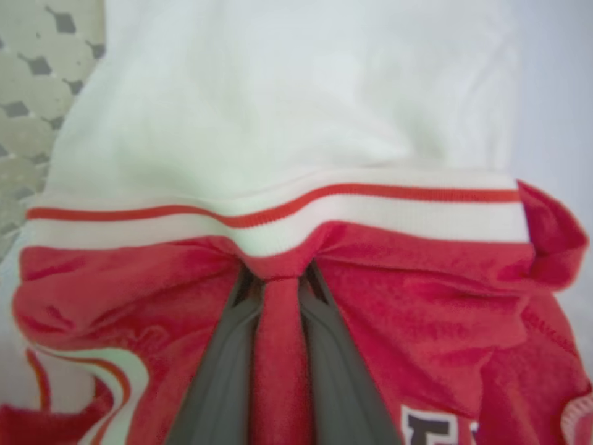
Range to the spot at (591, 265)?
Maybe 0.225 metres.
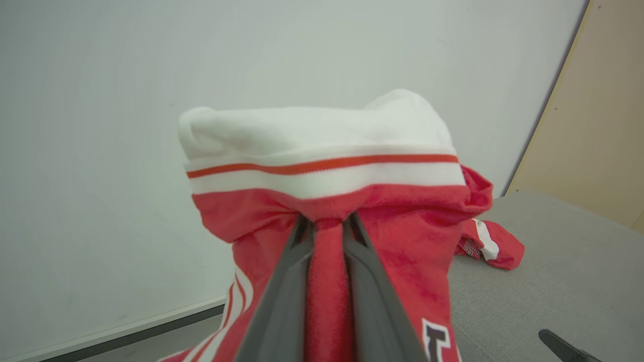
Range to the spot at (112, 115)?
Maybe 0.430 metres.
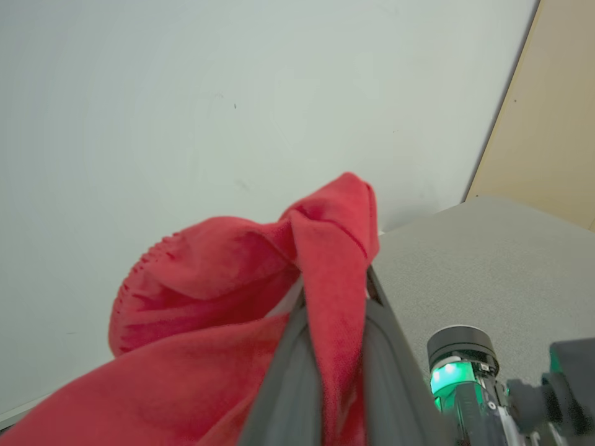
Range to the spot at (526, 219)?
Maybe 0.773 metres.
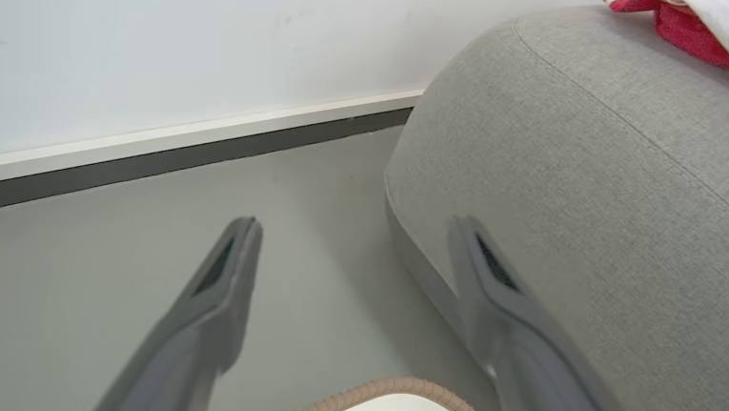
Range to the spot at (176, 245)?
Maybe 0.535 metres.
